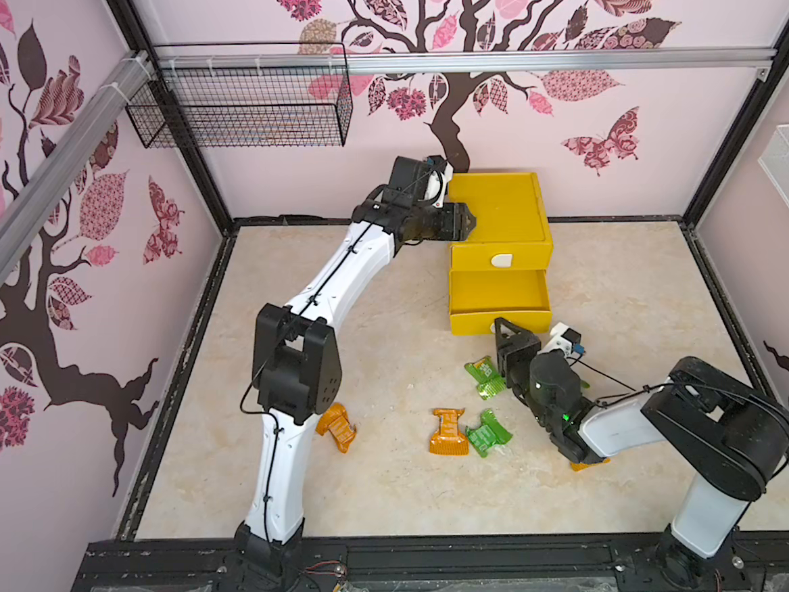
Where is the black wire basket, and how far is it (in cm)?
(170, 107), 99.7 cm
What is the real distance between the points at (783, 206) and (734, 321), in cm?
31.9
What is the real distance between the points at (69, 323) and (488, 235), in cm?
69.2
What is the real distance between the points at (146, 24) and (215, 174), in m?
0.344
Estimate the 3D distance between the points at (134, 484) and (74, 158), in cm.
57.9
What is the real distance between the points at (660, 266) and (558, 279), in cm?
25.2
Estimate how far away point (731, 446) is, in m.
0.479
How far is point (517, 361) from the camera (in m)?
0.811
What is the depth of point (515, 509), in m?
0.814
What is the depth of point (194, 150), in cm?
107.6
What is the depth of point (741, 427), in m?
0.492
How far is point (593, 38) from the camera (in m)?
0.945
